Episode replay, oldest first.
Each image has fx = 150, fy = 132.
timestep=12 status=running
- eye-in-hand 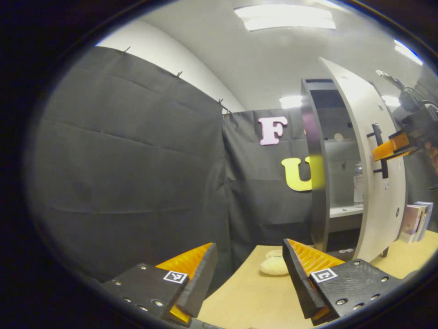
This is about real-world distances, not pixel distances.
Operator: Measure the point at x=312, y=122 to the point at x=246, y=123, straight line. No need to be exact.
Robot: 95cm
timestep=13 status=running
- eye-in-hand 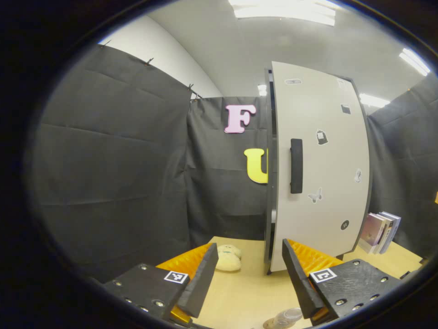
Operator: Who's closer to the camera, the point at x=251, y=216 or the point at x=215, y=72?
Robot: the point at x=251, y=216
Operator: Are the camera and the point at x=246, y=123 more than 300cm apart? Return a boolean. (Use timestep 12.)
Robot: false
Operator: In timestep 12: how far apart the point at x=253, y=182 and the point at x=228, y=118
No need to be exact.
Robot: 82cm
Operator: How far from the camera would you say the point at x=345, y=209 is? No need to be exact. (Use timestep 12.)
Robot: 38cm
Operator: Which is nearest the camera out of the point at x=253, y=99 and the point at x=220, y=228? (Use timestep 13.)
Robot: the point at x=220, y=228
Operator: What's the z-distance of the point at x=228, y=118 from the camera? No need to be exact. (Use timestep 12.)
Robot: 147cm
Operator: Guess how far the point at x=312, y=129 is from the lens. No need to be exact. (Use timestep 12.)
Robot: 50cm
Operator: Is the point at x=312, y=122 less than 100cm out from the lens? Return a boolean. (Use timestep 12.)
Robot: true
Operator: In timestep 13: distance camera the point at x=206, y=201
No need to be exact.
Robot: 112cm
